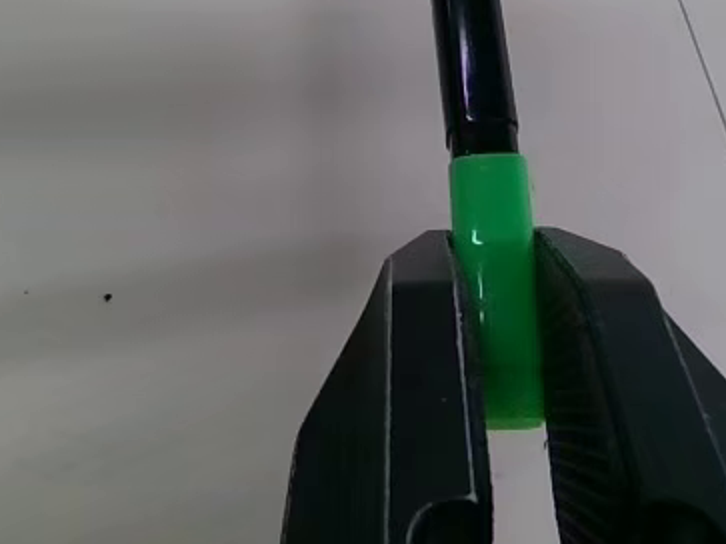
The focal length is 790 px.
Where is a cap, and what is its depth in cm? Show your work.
Pixel: (495, 299)
Edge pixels: (488, 155), (507, 429)
Size in pixels = √((507 - 488)² + (429 - 155)²) = 275 px
Physical size ≈ 3.3 cm
Distance from the camera = focal length × physical size / size in pixels = 790 × 3.3 / 275 = 9.5 cm
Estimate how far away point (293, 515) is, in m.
0.061
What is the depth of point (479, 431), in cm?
6.4
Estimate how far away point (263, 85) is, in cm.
19.6
